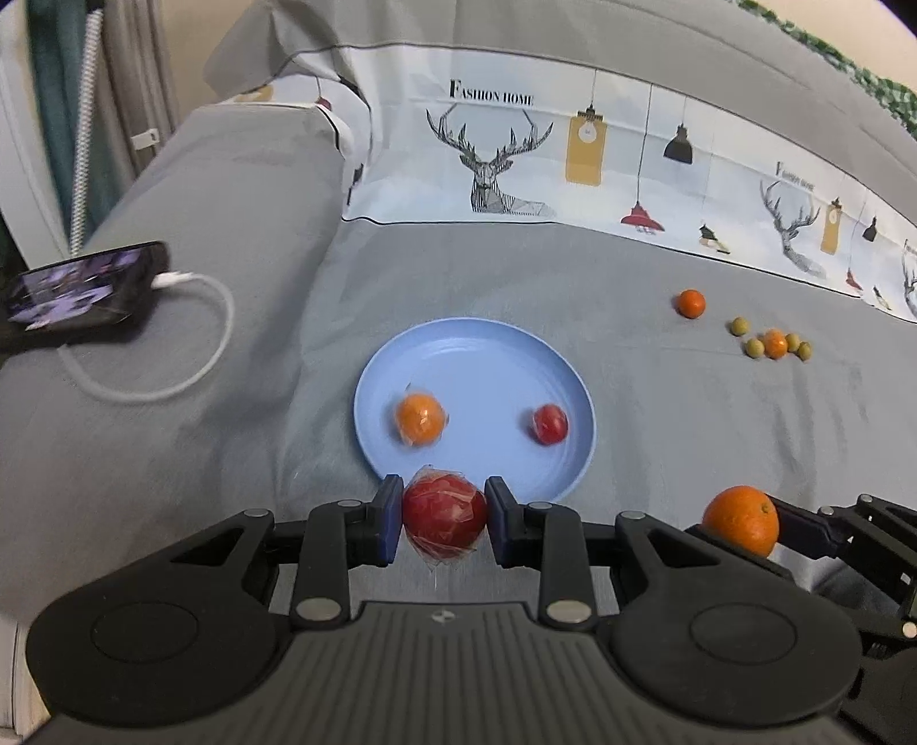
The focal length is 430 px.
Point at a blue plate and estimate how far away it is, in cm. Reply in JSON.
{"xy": [488, 356], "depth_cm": 39.4}
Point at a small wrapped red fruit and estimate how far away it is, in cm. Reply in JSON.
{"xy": [551, 424], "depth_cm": 33.9}
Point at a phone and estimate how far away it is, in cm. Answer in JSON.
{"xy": [86, 293], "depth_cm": 18.2}
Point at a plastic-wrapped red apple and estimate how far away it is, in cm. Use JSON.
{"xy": [445, 519], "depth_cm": 12.3}
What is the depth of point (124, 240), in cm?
22.4
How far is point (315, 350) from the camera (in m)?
0.389
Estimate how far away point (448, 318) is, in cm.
39.7
